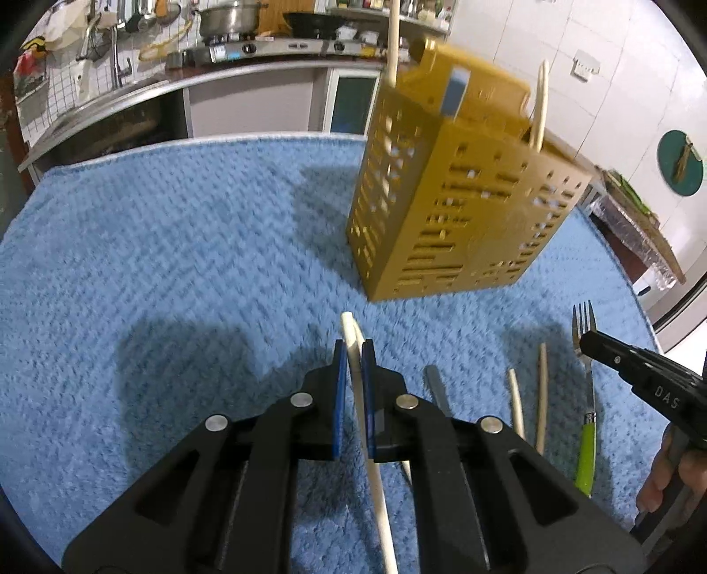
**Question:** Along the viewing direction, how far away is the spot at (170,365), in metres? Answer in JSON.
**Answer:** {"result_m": 0.133}

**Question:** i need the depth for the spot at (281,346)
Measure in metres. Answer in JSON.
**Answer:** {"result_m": 0.158}

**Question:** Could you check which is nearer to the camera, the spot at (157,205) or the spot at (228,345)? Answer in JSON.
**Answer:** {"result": "spot at (228,345)"}

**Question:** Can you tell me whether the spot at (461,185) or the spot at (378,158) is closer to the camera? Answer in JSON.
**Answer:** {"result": "spot at (461,185)"}

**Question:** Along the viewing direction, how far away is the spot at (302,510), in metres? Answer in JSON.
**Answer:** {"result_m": 0.102}

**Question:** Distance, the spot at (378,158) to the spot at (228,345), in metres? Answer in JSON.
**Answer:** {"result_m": 0.145}

